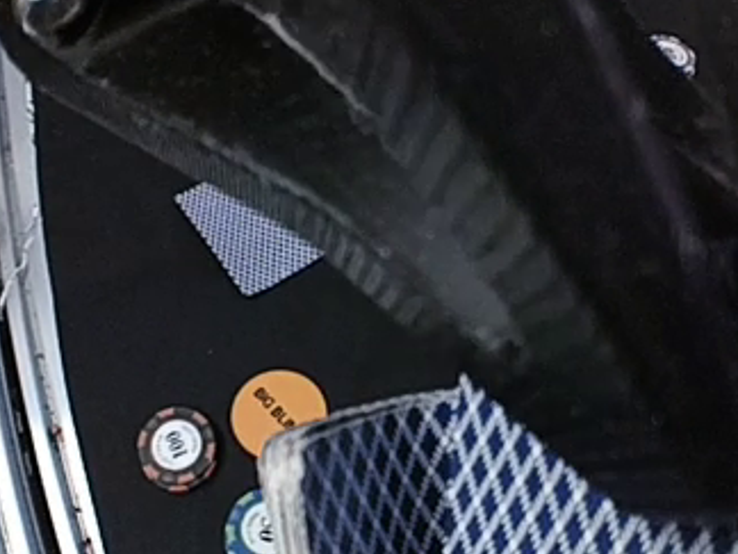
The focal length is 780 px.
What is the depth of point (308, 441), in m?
0.066
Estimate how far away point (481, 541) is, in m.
0.069
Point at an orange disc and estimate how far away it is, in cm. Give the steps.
Pixel: (276, 400)
Edge pixels: (233, 428), (312, 383)
Apparent size = √((312 - 233)² + (428 - 383)²) = 91 px
Real size ≈ 4.7 cm
Distance = focal length · real size / apparent size = 780 · 4.7 / 91 = 40.3 cm
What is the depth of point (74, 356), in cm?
37.9
